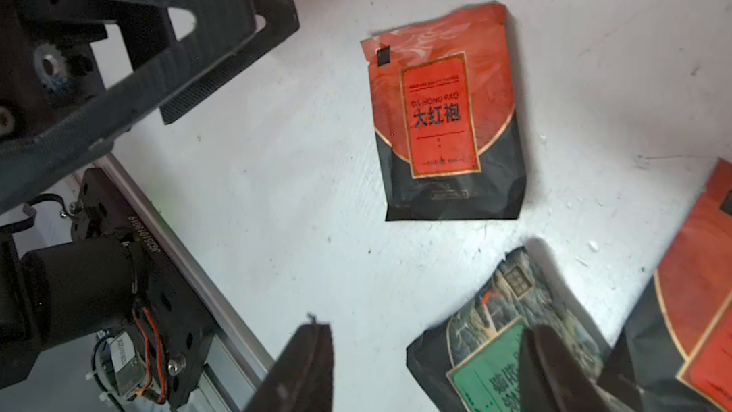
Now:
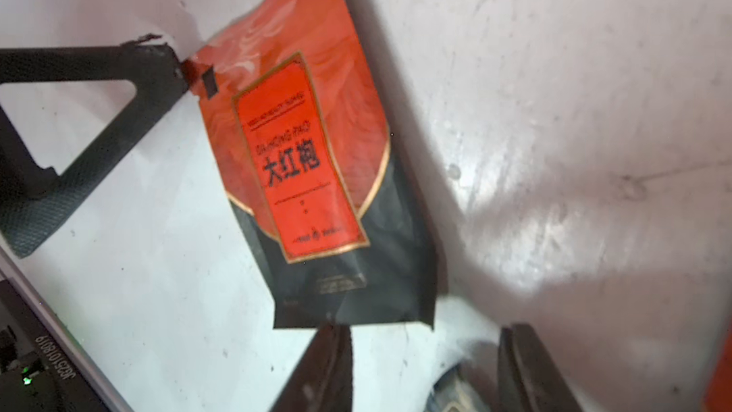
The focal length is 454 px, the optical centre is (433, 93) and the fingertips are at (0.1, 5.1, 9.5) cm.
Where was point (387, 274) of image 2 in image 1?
[486, 191]
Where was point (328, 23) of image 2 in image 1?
[489, 41]
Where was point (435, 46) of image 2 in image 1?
[549, 69]
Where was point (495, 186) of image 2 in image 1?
[566, 150]
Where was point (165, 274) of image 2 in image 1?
[287, 179]
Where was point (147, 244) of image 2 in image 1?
[279, 154]
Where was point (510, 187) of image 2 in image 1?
[575, 152]
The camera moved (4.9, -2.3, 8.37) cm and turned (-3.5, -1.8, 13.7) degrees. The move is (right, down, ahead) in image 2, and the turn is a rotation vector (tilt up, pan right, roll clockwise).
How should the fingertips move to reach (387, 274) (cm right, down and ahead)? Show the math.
Same point in image 1: (486, 191)
Lens distortion: small
Corrected for the turn = (486, 191) rotated by (3.5, 1.8, -13.7) degrees = (518, 146)
Parallax in x = 518 − 387 = 131 px
Pixels from centre = 518 − 433 = 85 px
Depth = (focal length × move right − pixels from centre × move ahead) ÷ parallax = (454 × 4.9 − 85 × 8.37) ÷ 131 = (2224.6 − 711.45) ÷ 131 = 1513.15 ÷ 131 = 11.6 cm
Right of the camera ≈ -1.2 cm
Down from the camera ≈ 4.3 cm
Offset = (right, down, depth) − fingertips = (-1.2, 4.3, 11.6) − (0.1, 5.1, 9.5) = (-1.3, -0.8, 2.1) cm
Between the fingers? no
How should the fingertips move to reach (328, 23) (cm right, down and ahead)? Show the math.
Same point in image 1: (489, 41)
Lens distortion: small
Corrected for the turn = (489, 41) rotated by (3.5, 1.8, -13.7) degrees = (487, -1)
Parallax in x = 487 − 328 = 159 px
Pixels from centre = 487 − 433 = 54 px
Depth = (focal length × move right − pixels from centre × move ahead) ÷ parallax = (454 × 4.9 − 54 × 8.37) ÷ 159 = (2224.6 − 451.98) ÷ 159 = 1772.62 ÷ 159 = 11.1 cm
Right of the camera = (x − centre x) × depth ÷ focal length = (328 − 433) × 11.1 ÷ 454 = -2.6 cm
Down from the camera = (y − centre y) × depth ÷ focal length = (23 − 93) × 11.1 ÷ 454 = -1.7 cm
Offset = (right, down, depth) − fingertips = (-2.6, -1.7, 11.1) − (0.1, 5.1, 9.5) = (-2.7, -6.8, 1.6) cm
Between the fingers? no
